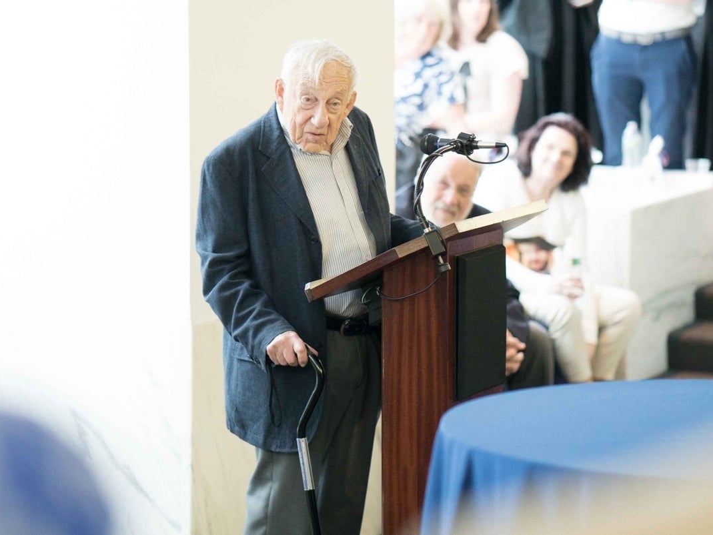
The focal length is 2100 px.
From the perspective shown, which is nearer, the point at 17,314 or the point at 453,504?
the point at 453,504

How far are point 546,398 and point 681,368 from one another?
5320 mm

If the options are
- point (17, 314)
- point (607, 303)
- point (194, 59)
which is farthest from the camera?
point (607, 303)

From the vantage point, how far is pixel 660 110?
31.1ft

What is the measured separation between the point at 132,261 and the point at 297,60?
2.13m

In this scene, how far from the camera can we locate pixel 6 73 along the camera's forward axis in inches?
282

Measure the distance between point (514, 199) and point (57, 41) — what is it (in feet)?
10.3

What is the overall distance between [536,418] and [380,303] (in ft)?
2.76

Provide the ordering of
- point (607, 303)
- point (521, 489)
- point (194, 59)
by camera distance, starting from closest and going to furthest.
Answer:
point (521, 489)
point (194, 59)
point (607, 303)

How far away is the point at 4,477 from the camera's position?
1602 mm

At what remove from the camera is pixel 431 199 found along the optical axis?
29.0 ft

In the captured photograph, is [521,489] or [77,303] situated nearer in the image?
[521,489]

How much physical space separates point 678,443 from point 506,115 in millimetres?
5877

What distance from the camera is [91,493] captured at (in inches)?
62.9

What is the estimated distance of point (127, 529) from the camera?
690 centimetres

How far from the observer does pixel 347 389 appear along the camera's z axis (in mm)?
4895

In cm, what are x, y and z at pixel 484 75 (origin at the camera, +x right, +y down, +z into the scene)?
(59, -89, 970)

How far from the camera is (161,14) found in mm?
6308

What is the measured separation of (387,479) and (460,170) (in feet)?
14.1

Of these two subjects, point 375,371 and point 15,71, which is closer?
point 375,371

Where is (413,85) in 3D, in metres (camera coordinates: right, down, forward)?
(0.26, -0.84, 9.67)

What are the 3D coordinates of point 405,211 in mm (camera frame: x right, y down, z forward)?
(211, -238, 8977)

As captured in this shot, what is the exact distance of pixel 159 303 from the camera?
21.6ft
